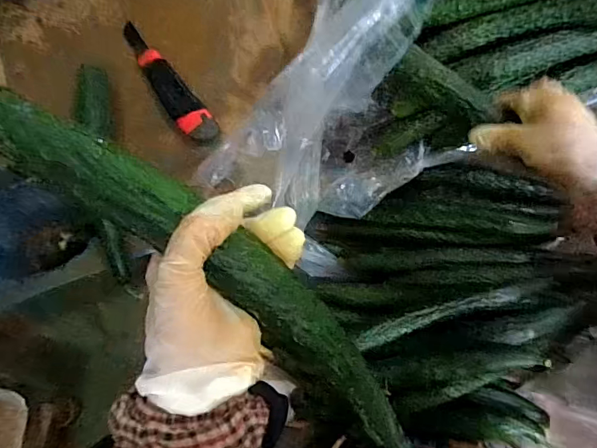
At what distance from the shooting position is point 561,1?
0.450m

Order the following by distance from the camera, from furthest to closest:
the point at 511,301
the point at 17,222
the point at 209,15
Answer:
the point at 17,222 > the point at 209,15 > the point at 511,301

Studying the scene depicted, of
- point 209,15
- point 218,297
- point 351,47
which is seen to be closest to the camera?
point 218,297

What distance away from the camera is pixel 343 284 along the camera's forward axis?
1.981 ft

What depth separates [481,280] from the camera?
57.1 cm

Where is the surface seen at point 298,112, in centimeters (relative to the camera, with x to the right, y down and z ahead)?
(0.1, -11.4, 46.9)

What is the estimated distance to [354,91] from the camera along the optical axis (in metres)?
0.457

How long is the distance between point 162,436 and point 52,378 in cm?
66.6

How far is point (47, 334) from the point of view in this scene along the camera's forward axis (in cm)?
75.9

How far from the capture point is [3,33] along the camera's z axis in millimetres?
634

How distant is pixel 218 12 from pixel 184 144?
184mm

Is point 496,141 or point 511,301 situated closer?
point 496,141

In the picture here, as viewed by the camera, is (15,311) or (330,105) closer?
(330,105)

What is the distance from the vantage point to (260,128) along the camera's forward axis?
1.547ft

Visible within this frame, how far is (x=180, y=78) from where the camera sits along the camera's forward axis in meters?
0.581

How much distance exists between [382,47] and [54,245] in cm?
59.0

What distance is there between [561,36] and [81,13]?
0.596 metres

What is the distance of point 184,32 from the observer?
601 millimetres

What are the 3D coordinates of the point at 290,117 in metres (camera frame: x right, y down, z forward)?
(-0.007, -0.110, 0.470)

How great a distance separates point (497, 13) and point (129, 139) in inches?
17.60

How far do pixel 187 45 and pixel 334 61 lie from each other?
0.782 feet

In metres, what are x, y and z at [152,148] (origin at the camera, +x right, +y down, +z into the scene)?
(-0.173, -0.091, 0.564)

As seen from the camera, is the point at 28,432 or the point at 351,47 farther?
the point at 28,432
